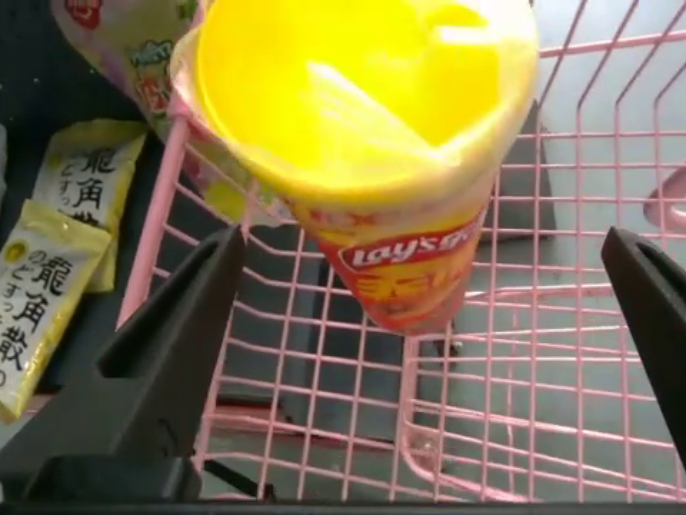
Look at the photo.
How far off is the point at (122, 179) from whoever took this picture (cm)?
51.6 cm
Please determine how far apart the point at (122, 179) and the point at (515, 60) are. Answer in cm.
50.3 cm
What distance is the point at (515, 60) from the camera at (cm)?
8.9 cm
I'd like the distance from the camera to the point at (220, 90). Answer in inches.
3.8 in
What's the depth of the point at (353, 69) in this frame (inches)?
3.7 in
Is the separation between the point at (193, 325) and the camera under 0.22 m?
yep
